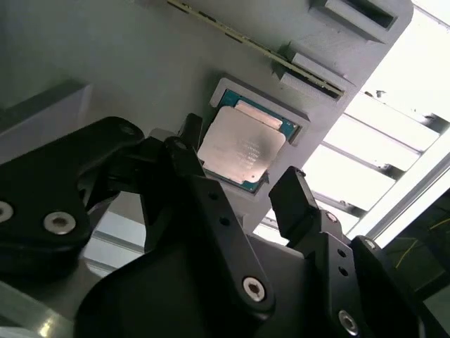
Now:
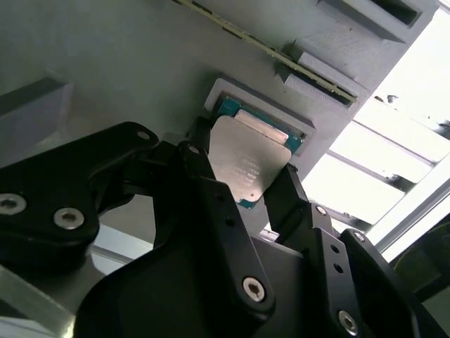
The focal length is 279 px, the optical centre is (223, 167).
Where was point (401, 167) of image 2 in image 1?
[391, 156]
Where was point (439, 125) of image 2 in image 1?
[425, 117]
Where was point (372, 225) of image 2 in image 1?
[366, 212]
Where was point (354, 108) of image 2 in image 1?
[344, 102]
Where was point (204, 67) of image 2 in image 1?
[209, 68]
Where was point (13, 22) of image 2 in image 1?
[41, 32]
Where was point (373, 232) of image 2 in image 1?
[367, 219]
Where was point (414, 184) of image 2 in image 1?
[404, 172]
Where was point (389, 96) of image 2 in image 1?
[377, 92]
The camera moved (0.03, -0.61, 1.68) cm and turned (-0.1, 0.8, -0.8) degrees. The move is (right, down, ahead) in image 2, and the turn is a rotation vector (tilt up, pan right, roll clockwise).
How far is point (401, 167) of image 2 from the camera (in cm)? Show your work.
Match in image 1: (391, 156)
Lens distortion: small
With the camera's turn undone = (391, 156) rotated by (0.1, -0.8, 0.8) degrees = (386, 158)
Shift in x = 386 - 401 = -15 px
Pixels from centre = 386 - 223 = 163 px
Depth = (focal length · move right - pixels from centre · move ahead) / shift = (279 · 0.03 - 163 · 1.68) / (-15) = (8.37 - 273.84) / (-15) = -265.47 / (-15) = 17.7 cm
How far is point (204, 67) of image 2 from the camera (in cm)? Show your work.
Match in image 1: (209, 68)
Lens distortion: small
With the camera's turn undone = (209, 68) rotated by (0.1, -0.8, 0.8) degrees = (206, 67)
Shift in x = 206 - 204 = 2 px, too small to triangulate
Depth by eye ≈ 14.1 cm
